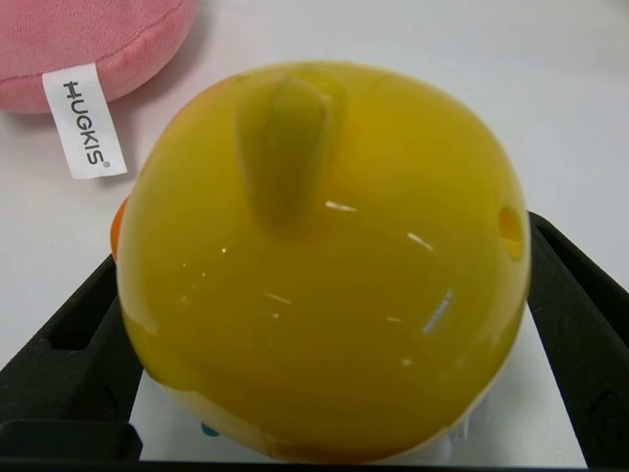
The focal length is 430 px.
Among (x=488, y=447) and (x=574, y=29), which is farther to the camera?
(x=574, y=29)

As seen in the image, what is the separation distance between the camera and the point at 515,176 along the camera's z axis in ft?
0.55

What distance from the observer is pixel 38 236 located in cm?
17.6

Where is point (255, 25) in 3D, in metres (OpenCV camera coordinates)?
(-0.031, -0.111, 0.224)

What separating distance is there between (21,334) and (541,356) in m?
0.18

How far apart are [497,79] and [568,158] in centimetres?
4.9

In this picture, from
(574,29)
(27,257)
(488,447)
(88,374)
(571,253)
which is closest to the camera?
(88,374)

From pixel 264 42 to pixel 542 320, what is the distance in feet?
0.61

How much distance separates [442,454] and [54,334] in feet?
0.37

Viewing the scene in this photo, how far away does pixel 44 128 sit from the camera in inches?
8.01

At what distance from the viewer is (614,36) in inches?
7.79

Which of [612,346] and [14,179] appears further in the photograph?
[14,179]

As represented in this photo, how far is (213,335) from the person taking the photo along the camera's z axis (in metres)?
0.07

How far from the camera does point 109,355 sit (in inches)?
2.99

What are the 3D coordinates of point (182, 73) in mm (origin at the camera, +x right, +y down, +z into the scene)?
(-67, -82, 212)

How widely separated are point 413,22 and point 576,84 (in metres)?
0.08

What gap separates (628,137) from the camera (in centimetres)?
17.3

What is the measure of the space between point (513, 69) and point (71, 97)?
0.615 feet

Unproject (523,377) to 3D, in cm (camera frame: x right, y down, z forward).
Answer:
(6.6, 4.5, 13.6)

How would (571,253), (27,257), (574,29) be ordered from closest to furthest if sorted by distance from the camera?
(571,253)
(27,257)
(574,29)

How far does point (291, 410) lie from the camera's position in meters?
0.06

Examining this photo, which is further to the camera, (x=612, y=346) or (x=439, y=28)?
(x=439, y=28)

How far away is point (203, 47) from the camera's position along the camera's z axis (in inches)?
8.67
